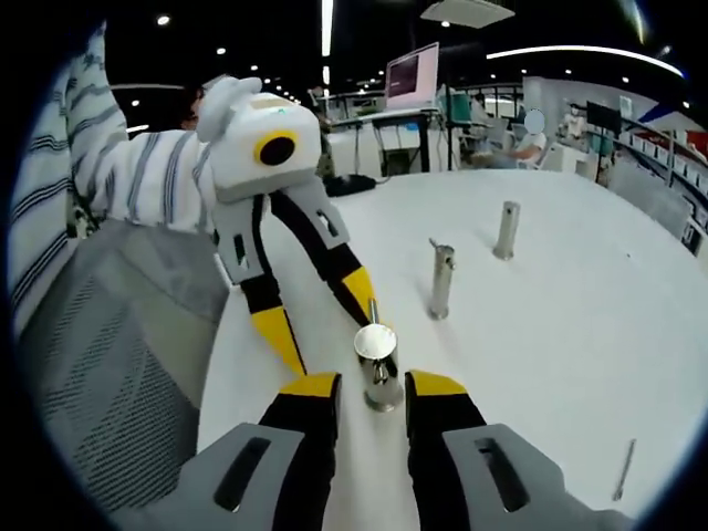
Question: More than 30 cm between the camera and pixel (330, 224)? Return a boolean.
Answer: false

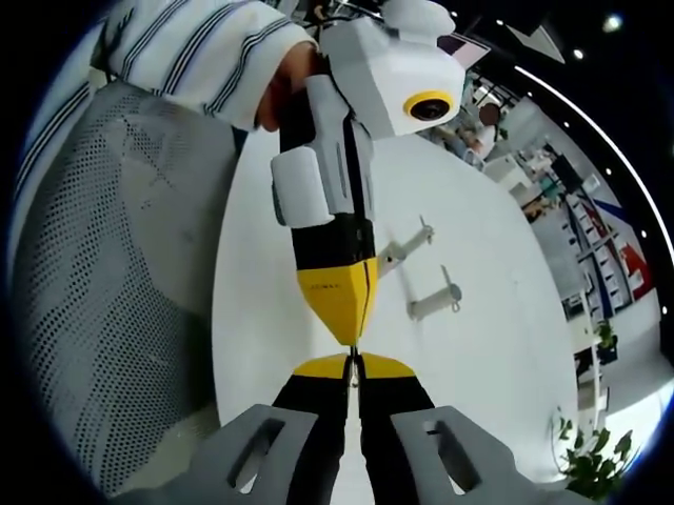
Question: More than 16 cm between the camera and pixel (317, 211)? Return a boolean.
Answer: false

